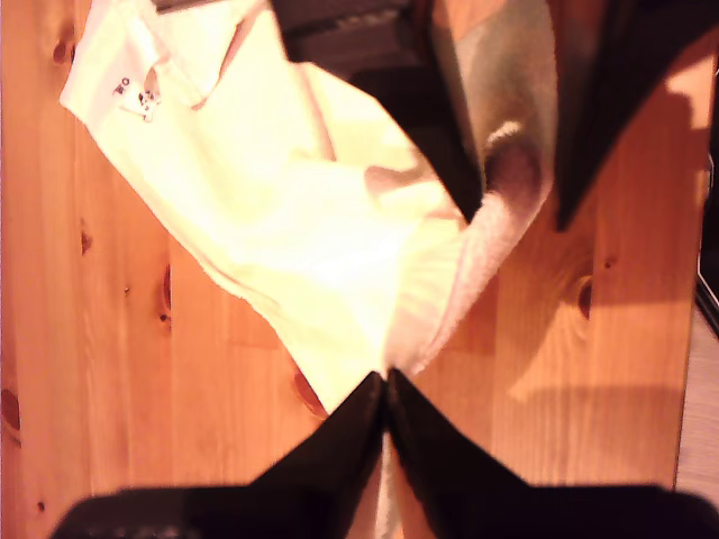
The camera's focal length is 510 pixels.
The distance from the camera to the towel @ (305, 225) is thirty-one centimetres.
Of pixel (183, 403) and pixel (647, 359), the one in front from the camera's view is pixel (647, 359).
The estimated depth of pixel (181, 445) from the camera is thirty-eight centimetres.
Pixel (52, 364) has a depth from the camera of forty-three centimetres.
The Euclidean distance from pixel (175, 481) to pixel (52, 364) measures fifteen centimetres.
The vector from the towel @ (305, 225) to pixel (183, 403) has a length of seventeen centimetres.
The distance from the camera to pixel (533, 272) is twenty-six centimetres.
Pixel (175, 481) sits thirty-eight centimetres from the camera.
